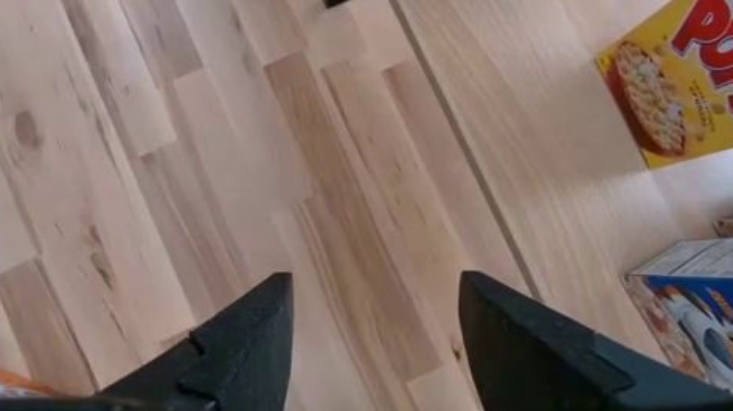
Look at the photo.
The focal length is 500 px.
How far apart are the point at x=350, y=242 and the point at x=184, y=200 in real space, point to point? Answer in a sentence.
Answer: The point at x=350, y=242 and the point at x=184, y=200 are 14.0 cm apart.
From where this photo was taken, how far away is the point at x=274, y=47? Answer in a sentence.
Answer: The point at x=274, y=47 is at a depth of 42.6 cm.
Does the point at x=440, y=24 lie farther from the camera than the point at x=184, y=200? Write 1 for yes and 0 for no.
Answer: 0
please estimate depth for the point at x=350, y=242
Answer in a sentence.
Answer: The point at x=350, y=242 is at a depth of 41.5 cm.
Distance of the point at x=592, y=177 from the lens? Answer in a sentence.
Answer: Along the camera's viewing axis, the point at x=592, y=177 is 28.9 cm out.
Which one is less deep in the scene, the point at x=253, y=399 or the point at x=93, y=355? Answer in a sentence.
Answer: In the comparison between the point at x=253, y=399 and the point at x=93, y=355, the closer to the camera is the point at x=253, y=399.
